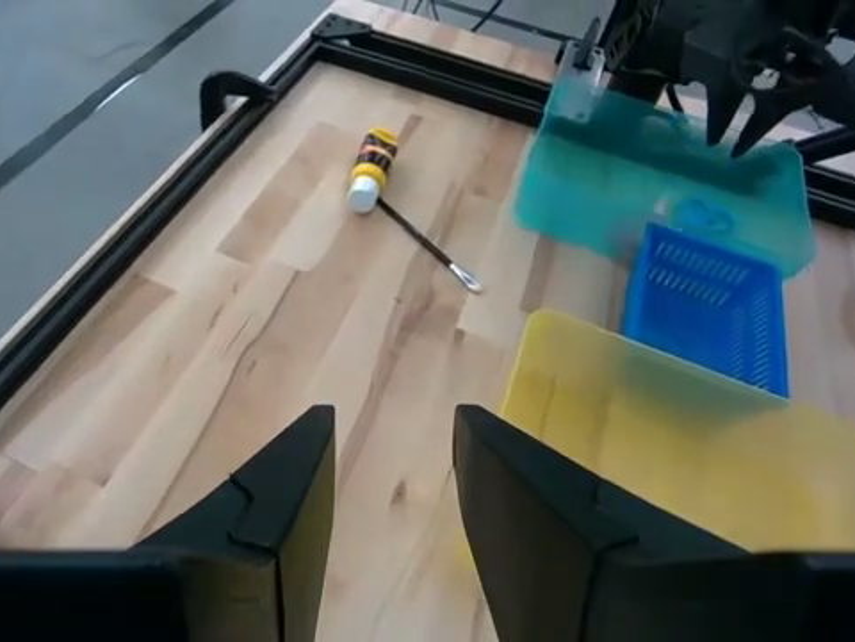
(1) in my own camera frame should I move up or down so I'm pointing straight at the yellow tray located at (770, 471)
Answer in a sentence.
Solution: To point right at the yellow tray, the image-frame shift for the gripper is down.
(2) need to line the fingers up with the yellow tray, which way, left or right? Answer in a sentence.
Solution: To reach the yellow tray, the hand has to go right.
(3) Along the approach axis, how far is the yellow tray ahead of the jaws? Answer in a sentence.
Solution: Depth-wise, along the approach, the yellow tray lies in front of the fingers by 268 mm.
